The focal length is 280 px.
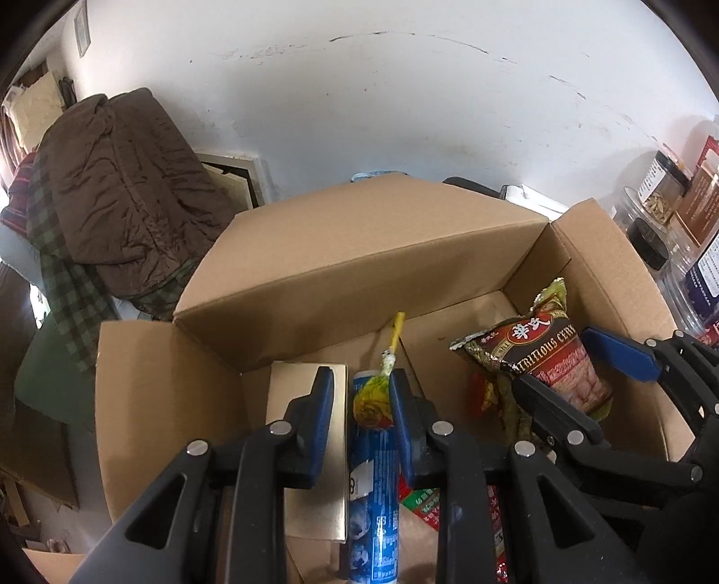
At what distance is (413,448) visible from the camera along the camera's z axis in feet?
0.235

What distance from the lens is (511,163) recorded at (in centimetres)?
30.3

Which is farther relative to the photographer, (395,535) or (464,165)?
(464,165)

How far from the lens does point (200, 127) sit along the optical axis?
0.549 meters

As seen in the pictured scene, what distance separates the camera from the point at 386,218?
0.166 metres

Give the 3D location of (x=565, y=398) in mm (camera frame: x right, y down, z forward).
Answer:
(95, 43, 95)

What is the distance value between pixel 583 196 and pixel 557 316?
29.7 cm

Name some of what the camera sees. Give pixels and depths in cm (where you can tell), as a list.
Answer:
- open cardboard box (360, 251): 13.1 cm
- brown jacket (125, 189)
- lollipop (370, 399): 13.0 cm
- pale gold box (332, 479): 11.8 cm

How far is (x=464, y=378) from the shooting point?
179mm

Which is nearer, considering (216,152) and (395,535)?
(395,535)

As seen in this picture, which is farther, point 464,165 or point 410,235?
point 464,165

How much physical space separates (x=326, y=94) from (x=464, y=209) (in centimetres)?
36.3

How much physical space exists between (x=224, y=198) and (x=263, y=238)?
50.8 cm

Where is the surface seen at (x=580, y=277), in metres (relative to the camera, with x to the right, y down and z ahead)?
(0.143, -0.017, 0.135)

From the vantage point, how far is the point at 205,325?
0.123 m

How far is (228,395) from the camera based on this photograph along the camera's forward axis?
0.482 feet

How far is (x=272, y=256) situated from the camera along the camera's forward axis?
0.467 feet
